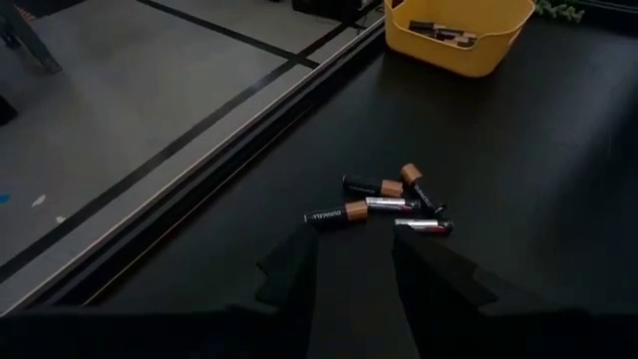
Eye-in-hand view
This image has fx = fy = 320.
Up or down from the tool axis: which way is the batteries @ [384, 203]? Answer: down
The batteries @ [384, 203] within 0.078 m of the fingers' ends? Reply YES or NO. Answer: NO
